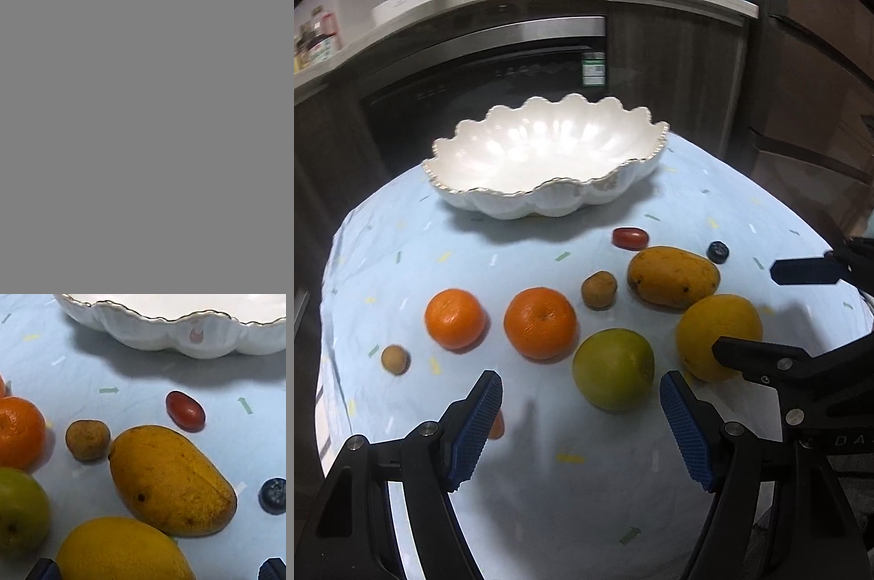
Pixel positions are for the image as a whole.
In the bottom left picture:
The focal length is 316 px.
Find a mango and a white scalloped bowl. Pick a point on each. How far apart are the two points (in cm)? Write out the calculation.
Mango: at (171, 477), depth ≈ 15.4 cm
White scalloped bowl: at (194, 329), depth ≈ 17.7 cm
Offset across the image ≈ 9.2 cm
Depth offset = 17.7 - 15.4 = 2.3 cm
Distance = √(offset across the image² + depth offset²) = √(9.2² + 2.3²) = 9.5 cm
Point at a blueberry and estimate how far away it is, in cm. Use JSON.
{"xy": [276, 495], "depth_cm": 17.0}
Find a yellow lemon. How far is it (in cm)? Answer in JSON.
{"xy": [122, 575], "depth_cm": 11.4}
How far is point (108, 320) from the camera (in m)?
0.190
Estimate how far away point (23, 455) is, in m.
0.180
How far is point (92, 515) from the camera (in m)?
0.179
